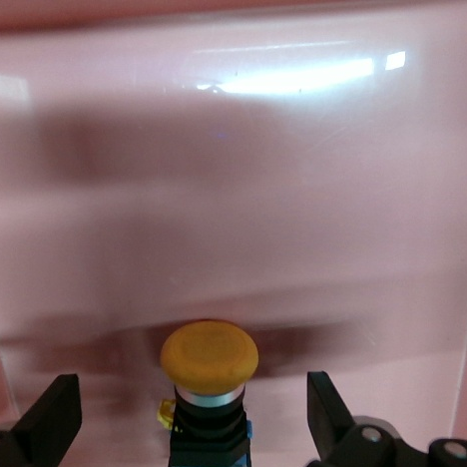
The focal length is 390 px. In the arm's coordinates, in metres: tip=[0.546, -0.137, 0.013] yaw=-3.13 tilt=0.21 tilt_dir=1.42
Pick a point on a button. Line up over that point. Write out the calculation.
Button: at (209, 395)
Going straight down, the gripper lands at: (194, 381)
Gap right in the image ≈ 0.007 m
Gap up in the image ≈ 0.004 m
Image right, in the arm's axes = (cos(yaw), sin(yaw)) = (cos(-3.13), sin(-3.13)) = (-1.000, -0.012)
Image up, in the arm's axes = (-sin(yaw), cos(yaw)) = (0.012, -1.000)
Move = gap right × image right + gap up × image up = 0.007 × (-1.000, -0.012) + 0.004 × (0.012, -1.000) = (-0.007, -0.004) m
Goal = tip + move = (0.546, -0.137) + (-0.007, -0.004) = (0.539, -0.141) m
Length of the move = √((-0.007)² + (-0.004)²) = 0.008 m
Lined up already (within 0.02 m)? 0.008 < 0.02, so yes
